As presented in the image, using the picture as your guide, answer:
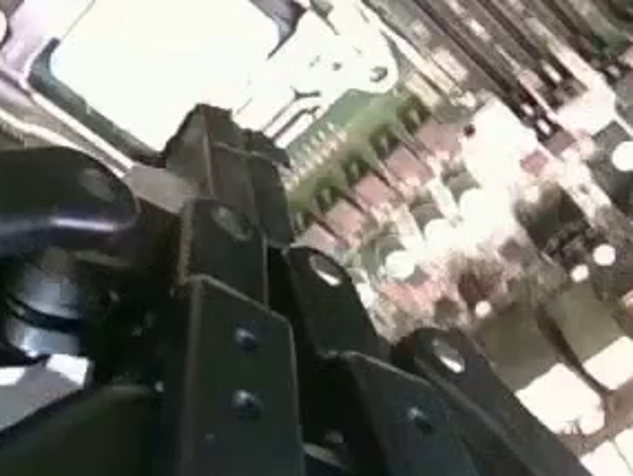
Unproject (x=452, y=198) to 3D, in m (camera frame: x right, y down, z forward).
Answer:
(0.033, -0.010, 0.229)

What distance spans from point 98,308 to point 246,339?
0.98 inches

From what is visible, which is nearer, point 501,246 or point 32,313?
point 32,313

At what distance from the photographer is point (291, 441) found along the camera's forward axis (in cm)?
8.1

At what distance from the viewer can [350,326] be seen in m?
0.115

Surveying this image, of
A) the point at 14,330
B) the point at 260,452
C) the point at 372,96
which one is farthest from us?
the point at 372,96

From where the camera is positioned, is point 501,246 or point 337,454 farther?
point 501,246

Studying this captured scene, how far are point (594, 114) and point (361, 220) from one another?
0.060 m

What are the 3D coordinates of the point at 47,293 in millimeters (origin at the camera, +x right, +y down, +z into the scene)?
(-32, 7, 102)

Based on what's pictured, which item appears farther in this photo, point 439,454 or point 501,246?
point 501,246

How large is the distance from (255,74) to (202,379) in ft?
0.397

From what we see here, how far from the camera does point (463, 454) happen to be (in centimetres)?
9.3

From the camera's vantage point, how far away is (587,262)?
0.816ft

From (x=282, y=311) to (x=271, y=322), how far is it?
2.0 centimetres

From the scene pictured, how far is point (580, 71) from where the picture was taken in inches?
8.43

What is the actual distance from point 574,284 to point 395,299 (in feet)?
0.159

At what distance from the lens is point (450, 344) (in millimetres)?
125

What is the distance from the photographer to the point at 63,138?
0.639 ft

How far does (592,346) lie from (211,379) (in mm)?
201

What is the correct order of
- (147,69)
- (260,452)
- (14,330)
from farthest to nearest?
(147,69), (14,330), (260,452)

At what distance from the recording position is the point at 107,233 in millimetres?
102

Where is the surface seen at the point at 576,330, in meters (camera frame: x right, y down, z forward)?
(0.071, 0.026, 0.261)

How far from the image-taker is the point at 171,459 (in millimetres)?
72
